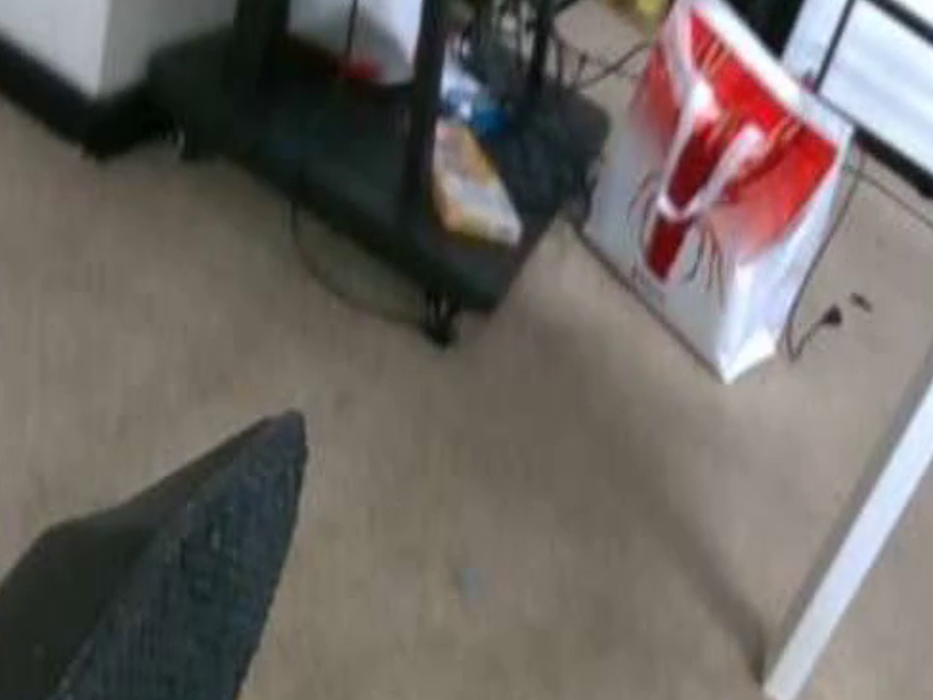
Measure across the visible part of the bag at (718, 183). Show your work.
Real span ≈ 31.7 cm
Endpoints: (615, 137), (824, 230)
Span in pixels = sqrt((824 - 615)^2 + (230 - 137)^2) = 229 px
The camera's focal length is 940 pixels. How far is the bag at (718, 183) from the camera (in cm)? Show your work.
Depth = focal length * real span / span in pixels = 940 * 31.7 / 229 = 130.1 cm
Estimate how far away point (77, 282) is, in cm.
84.4
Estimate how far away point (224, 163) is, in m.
1.090
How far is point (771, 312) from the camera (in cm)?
137.3
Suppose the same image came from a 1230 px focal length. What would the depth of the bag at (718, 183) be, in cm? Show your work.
Depth = focal length * real span / span in pixels = 1230 * 31.7 / 229 = 170.3 cm
